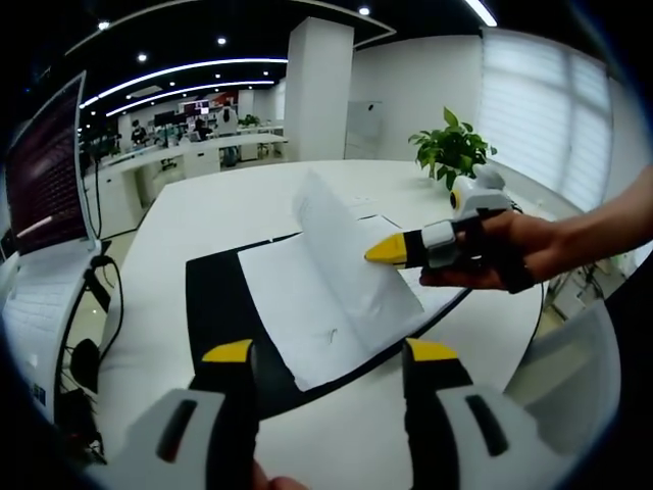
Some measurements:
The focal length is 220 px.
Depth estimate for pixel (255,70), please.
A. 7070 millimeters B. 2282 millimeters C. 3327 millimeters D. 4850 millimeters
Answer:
D. 4850 millimeters
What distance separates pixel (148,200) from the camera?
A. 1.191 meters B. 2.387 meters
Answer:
B. 2.387 meters
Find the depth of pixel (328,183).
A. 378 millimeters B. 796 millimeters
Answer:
B. 796 millimeters
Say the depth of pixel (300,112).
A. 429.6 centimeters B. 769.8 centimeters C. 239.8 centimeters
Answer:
C. 239.8 centimeters
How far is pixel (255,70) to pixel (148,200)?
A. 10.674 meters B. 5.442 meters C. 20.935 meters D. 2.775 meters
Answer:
B. 5.442 meters
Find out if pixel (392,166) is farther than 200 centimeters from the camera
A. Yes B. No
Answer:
B. No
